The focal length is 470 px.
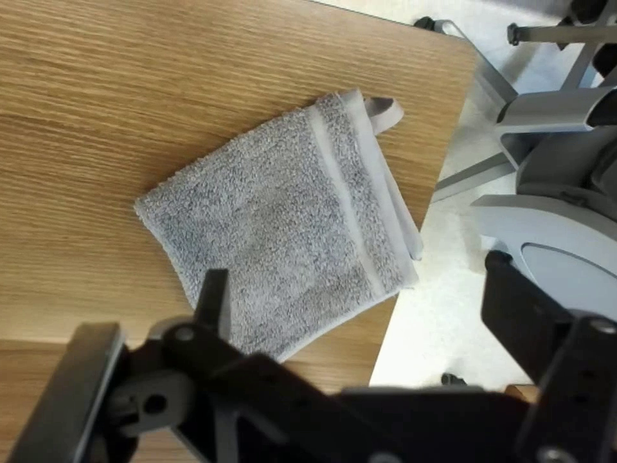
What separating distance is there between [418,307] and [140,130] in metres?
1.002

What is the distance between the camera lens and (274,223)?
1.126 ft

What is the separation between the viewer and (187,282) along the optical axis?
1.137 feet

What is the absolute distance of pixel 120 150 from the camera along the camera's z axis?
1.050 feet

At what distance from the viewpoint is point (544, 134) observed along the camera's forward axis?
602mm

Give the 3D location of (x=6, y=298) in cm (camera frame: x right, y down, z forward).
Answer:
(-22.8, 5.1, 34.3)

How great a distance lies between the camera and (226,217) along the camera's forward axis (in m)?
0.339

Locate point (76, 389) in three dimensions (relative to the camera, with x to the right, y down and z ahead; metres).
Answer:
(-0.046, 0.031, 0.090)

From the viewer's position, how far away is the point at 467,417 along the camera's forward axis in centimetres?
9.1

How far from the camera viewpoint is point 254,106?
12.89 inches

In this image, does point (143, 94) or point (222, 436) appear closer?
point (222, 436)

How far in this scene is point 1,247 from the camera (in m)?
0.328

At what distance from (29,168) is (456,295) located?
107.7cm

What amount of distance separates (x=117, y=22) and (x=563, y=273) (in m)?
0.534

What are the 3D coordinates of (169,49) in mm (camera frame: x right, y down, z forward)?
(-91, -119, 305)

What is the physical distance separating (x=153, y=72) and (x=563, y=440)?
30.5cm

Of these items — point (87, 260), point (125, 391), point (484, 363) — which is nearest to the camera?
point (125, 391)

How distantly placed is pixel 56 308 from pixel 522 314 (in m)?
0.335

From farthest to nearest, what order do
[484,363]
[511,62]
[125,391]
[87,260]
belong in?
1. [484,363]
2. [511,62]
3. [87,260]
4. [125,391]

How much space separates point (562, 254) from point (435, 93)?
1.013 ft

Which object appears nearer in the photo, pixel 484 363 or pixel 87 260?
pixel 87 260

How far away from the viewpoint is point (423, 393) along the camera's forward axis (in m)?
0.097
